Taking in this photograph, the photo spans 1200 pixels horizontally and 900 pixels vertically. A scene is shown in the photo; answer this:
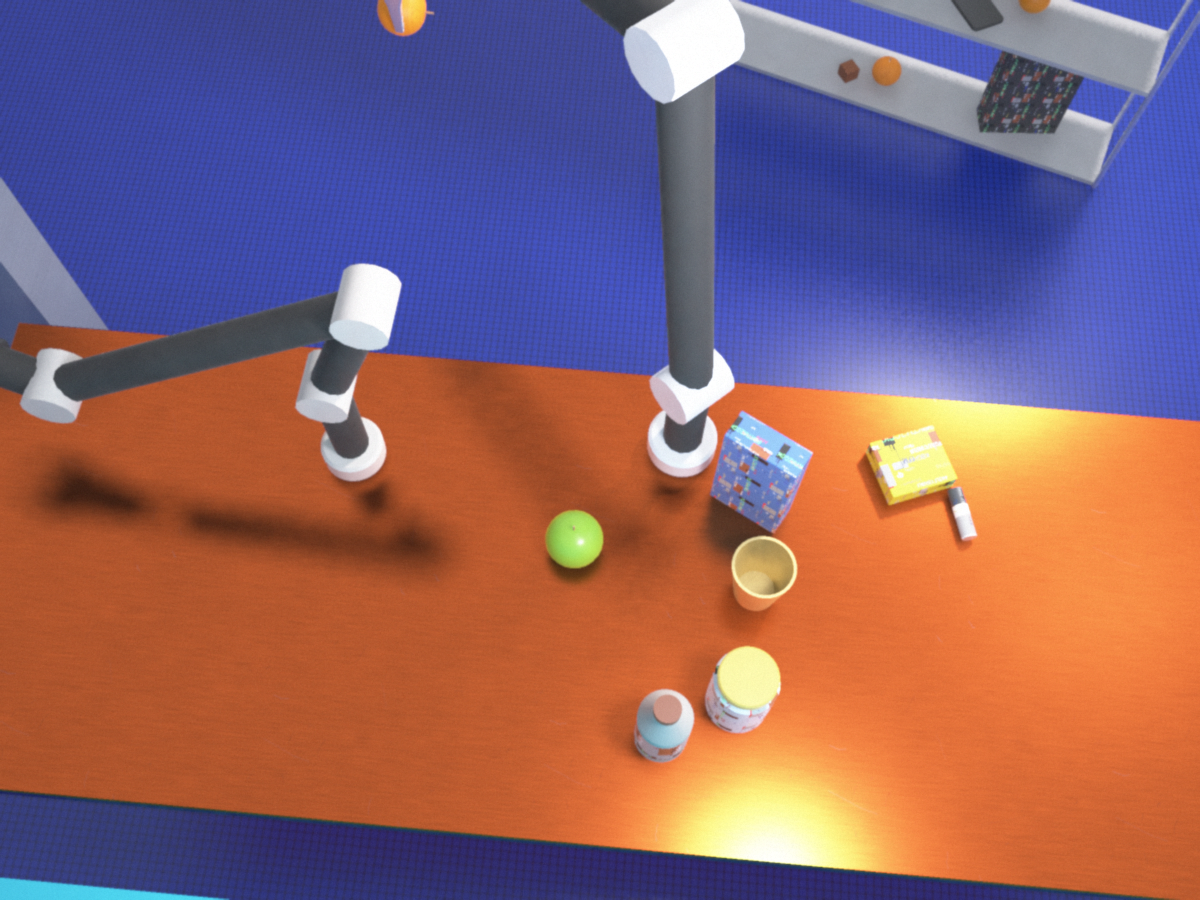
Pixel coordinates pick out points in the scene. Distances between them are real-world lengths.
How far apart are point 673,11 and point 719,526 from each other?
711 millimetres

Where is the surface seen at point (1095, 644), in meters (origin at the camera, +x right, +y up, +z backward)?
(0.587, -0.230, -1.448)

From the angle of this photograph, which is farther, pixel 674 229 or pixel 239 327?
pixel 239 327

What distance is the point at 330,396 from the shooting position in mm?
1337

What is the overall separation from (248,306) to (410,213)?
14.73 inches

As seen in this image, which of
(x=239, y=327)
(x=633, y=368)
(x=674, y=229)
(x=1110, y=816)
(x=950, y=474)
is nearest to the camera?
(x=674, y=229)

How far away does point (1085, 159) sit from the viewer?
2.545 m

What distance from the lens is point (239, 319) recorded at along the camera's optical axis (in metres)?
1.240

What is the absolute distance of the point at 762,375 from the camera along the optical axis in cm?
233.9

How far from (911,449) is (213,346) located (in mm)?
835

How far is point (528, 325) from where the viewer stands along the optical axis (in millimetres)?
2379

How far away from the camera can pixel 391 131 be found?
256.9cm

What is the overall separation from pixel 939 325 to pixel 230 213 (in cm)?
143.5

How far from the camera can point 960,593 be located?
4.831 feet

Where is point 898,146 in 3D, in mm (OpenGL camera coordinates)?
(626, 637, -2567)

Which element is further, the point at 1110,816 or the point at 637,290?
the point at 637,290

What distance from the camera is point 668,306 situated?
1249mm
